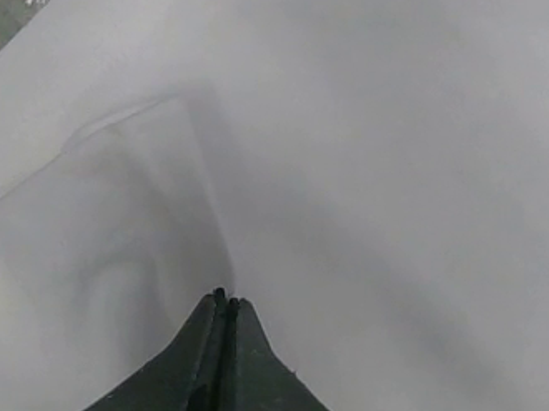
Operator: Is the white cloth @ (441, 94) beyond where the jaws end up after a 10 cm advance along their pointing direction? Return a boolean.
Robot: False
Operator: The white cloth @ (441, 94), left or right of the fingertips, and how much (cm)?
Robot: Right by 5.6 cm.
